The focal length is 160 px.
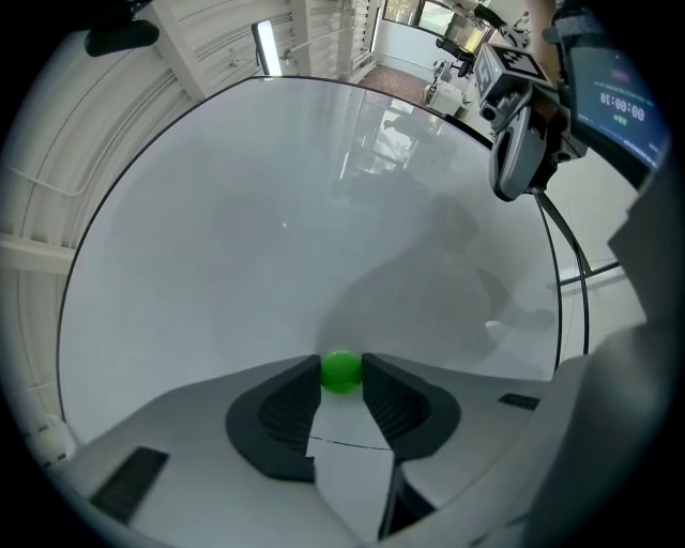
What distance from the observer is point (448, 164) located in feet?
0.722

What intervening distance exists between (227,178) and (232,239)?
88 millimetres

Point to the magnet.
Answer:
[343, 371]

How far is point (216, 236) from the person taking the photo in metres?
0.139

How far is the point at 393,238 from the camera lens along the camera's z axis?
165mm

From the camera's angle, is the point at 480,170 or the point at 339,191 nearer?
the point at 339,191

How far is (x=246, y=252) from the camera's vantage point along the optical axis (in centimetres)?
14.2

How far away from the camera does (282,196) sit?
0.154 m

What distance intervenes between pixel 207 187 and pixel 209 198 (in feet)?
0.066

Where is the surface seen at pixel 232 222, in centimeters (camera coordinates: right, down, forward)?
(-11.5, -5.1, 14.5)

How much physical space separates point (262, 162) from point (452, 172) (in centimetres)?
28.5

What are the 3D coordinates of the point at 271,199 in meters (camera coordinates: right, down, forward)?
(-0.075, -0.075, 0.152)

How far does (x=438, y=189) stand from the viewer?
0.191 metres

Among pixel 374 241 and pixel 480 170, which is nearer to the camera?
pixel 374 241

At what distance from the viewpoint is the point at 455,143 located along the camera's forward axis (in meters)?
0.257

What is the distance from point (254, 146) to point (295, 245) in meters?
0.175

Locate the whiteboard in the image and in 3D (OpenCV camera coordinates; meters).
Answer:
(267, 214), at (-0.077, -0.057, 0.149)

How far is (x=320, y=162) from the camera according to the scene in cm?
17.6

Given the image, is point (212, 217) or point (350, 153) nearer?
point (212, 217)
